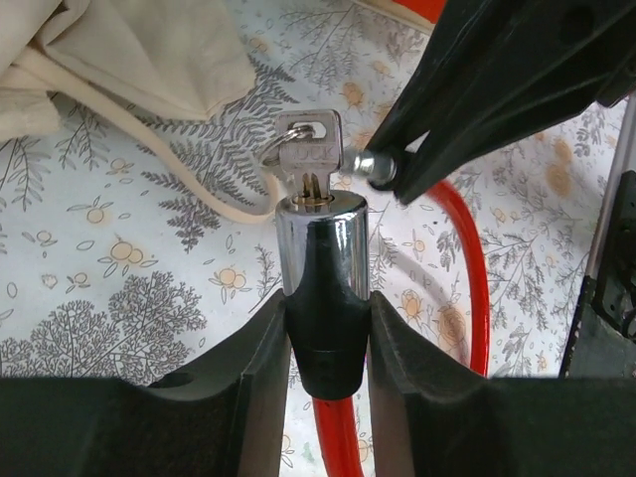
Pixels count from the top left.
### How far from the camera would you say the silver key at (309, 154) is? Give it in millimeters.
Roughly 113 mm from the viewpoint.

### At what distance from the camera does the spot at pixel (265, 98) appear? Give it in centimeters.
Estimated at 31.0 cm.

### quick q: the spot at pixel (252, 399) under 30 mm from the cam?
Nope.

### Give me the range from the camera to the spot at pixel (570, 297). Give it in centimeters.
Looks like 38.4 cm.

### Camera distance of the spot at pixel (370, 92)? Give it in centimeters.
I'd estimate 35.3 cm.

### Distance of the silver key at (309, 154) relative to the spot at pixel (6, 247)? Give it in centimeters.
Close to 19.0 cm.

